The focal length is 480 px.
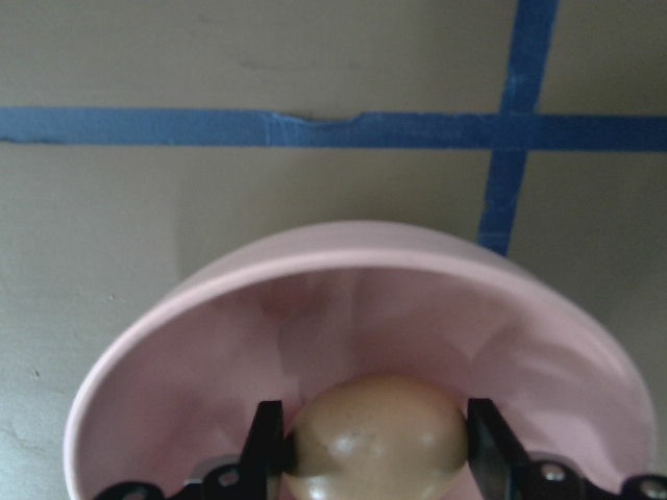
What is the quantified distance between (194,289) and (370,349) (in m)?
0.066

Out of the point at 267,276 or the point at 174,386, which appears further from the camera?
the point at 174,386

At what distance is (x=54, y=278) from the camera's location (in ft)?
0.485

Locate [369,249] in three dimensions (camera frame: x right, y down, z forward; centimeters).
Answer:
(0.6, 0.0, 9.9)

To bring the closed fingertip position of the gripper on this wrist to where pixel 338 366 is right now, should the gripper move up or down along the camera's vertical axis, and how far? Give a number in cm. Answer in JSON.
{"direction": "up", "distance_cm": 2.1}

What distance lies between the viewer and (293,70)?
120 millimetres

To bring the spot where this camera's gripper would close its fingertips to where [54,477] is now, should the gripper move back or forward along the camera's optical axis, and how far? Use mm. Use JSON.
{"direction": "forward", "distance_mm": 30}

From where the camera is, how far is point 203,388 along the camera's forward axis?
0.143 meters

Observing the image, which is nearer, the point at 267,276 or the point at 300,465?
the point at 267,276

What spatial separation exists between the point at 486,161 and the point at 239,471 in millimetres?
100

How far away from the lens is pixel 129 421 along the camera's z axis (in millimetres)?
122

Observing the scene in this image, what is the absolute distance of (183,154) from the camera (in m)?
0.130

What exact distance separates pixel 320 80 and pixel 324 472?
0.104m

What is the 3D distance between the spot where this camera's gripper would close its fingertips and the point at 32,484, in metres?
0.143

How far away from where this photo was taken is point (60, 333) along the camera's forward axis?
0.158m

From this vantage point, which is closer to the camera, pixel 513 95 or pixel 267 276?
pixel 267 276

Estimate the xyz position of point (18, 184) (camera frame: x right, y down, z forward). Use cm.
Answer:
(-8.9, -1.8, 13.4)

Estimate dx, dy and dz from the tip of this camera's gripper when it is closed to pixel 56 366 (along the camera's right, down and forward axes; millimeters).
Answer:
(-108, -19, 4)

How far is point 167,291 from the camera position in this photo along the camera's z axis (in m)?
0.150

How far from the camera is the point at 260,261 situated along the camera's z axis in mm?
101

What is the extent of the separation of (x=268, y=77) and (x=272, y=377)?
0.090 m

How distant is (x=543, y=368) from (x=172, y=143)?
0.116m

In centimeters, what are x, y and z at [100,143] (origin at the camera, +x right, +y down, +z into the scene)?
(-6.3, -2.8, 12.9)

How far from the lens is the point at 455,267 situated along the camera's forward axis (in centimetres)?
10.1

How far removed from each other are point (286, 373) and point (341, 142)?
0.075 m
